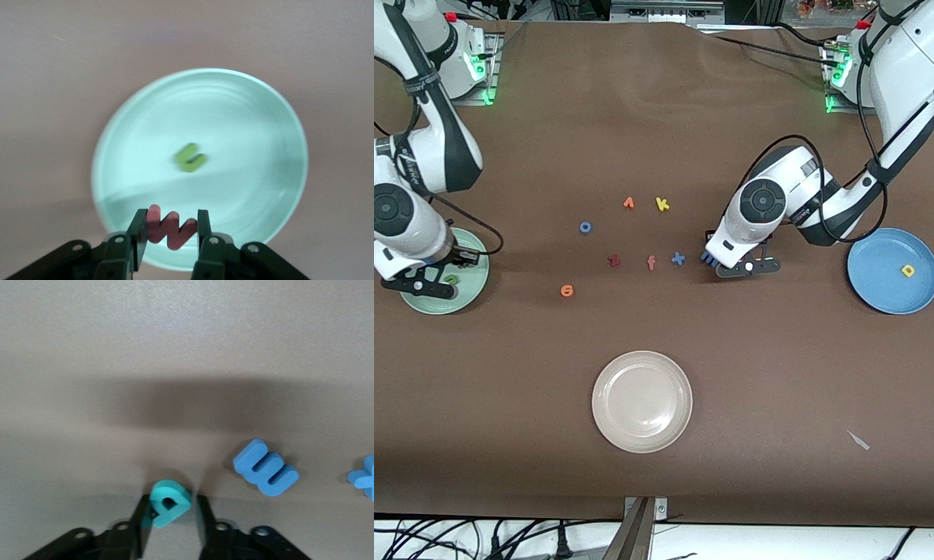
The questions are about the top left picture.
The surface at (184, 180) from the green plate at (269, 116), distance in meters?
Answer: 0.104 metres
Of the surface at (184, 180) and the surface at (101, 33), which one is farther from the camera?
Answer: the surface at (184, 180)
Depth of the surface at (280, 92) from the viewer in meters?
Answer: 0.225 metres
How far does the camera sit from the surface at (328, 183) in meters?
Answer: 0.262 metres
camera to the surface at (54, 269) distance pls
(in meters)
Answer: 0.095 metres
